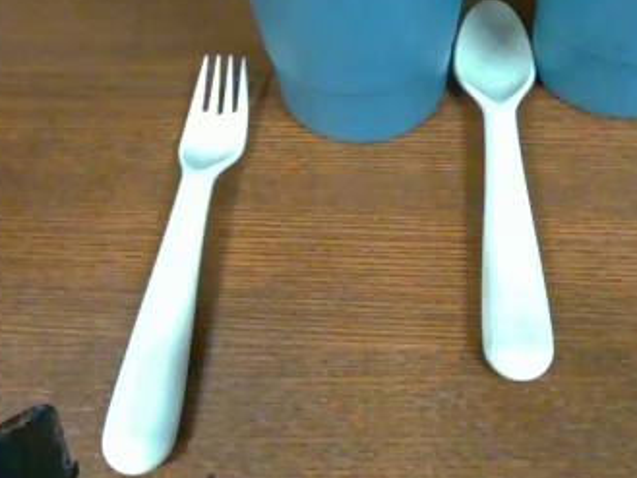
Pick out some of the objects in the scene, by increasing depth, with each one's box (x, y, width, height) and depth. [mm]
white fork: [103, 56, 147, 420]; 185 mm
white spoon: [453, 0, 101, 381]; 257 mm

